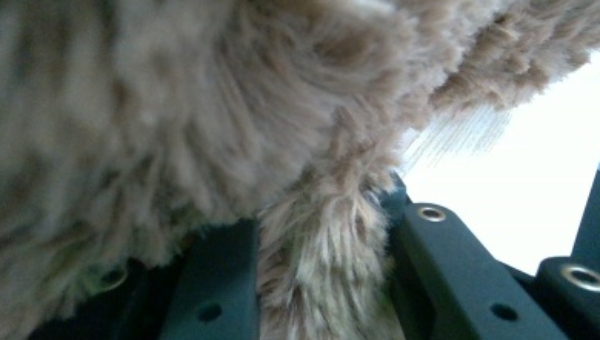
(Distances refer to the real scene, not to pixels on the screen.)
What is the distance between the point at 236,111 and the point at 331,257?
3.9 centimetres

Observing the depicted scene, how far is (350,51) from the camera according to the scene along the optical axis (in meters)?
0.067

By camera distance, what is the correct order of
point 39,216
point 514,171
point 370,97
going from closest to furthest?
point 39,216 → point 370,97 → point 514,171

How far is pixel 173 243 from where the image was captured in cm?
6.7

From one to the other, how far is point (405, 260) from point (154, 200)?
55mm

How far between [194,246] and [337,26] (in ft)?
0.171

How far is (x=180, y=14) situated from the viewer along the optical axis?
2.05 inches

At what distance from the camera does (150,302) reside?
0.203ft

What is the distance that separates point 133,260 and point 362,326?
5.3cm

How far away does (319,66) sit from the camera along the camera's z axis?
0.067 metres

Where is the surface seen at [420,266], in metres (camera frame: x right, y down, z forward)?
(0.024, 0.019, 0.067)

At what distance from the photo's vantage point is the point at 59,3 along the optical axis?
0.046 metres

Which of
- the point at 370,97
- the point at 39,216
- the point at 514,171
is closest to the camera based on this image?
the point at 39,216

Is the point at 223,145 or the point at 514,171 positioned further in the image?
the point at 514,171

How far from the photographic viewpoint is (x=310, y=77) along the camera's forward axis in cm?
6.7

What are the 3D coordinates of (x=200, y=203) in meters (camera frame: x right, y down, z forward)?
(-0.020, 0.007, 0.066)

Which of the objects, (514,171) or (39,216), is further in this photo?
(514,171)

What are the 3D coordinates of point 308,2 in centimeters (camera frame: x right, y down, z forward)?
(0.1, -3.0, 6.0)

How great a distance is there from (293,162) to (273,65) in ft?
0.066

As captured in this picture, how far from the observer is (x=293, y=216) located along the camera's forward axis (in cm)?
7.8

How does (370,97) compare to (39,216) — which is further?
(370,97)

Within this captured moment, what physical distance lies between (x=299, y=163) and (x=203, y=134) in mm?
22

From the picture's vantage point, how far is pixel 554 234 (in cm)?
15.3
